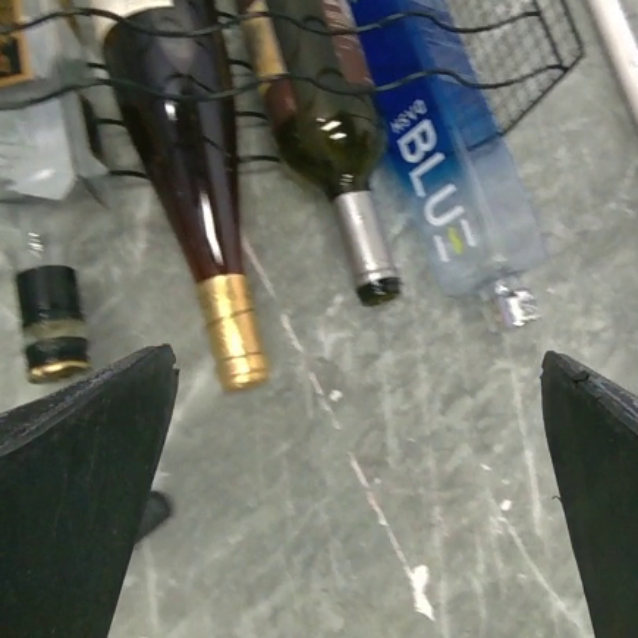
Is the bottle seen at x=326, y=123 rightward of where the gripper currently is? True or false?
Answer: False.
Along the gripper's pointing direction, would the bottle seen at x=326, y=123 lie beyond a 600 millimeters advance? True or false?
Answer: False.
